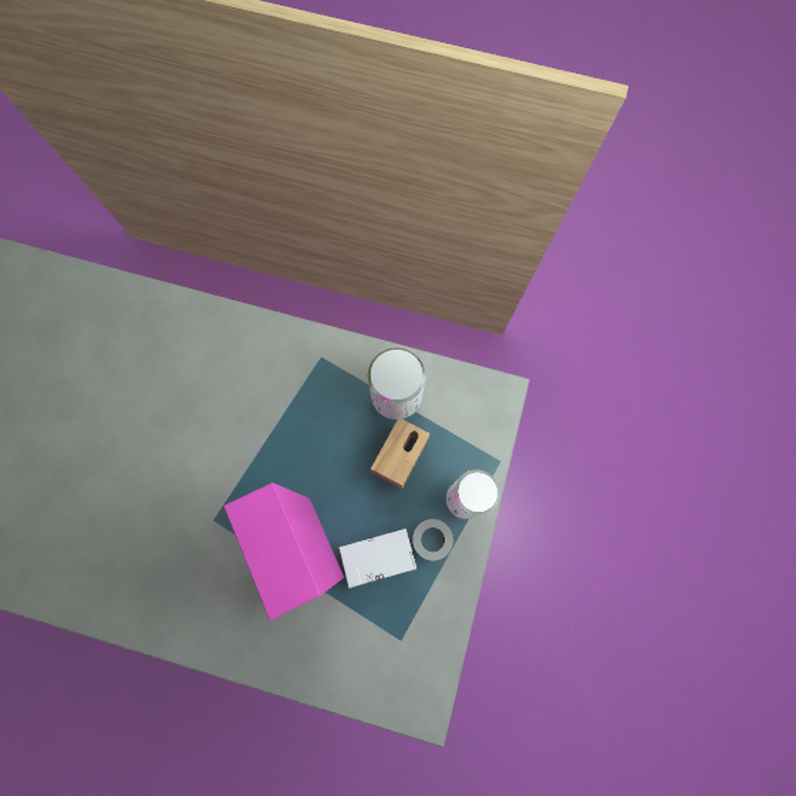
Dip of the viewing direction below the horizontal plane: 76°
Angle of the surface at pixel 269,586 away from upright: 90°
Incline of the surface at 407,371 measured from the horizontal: 0°
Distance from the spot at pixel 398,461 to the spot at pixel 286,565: 25 centimeters
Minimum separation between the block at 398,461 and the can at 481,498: 6 centimeters
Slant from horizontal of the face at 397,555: 0°
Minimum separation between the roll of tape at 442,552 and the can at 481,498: 2 centimeters
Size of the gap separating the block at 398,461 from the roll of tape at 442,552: 5 centimeters
